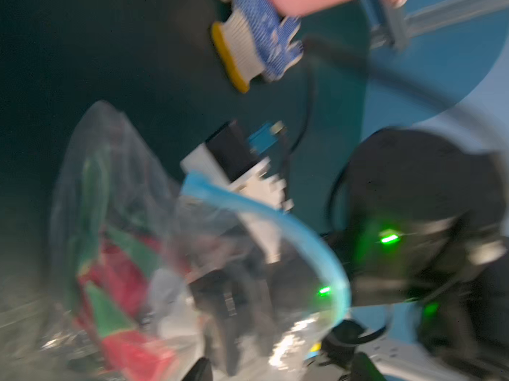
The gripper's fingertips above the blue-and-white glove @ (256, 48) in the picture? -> No.
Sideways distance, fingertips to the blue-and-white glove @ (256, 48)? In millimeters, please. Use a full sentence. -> With respect to the gripper tips, the lateral displacement of the blue-and-white glove @ (256, 48) is 33 mm left.
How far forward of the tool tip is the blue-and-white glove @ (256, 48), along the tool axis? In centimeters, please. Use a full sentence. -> Only counting the approach direction, the blue-and-white glove @ (256, 48) is forward of the fingertip plane by 32.8 cm.
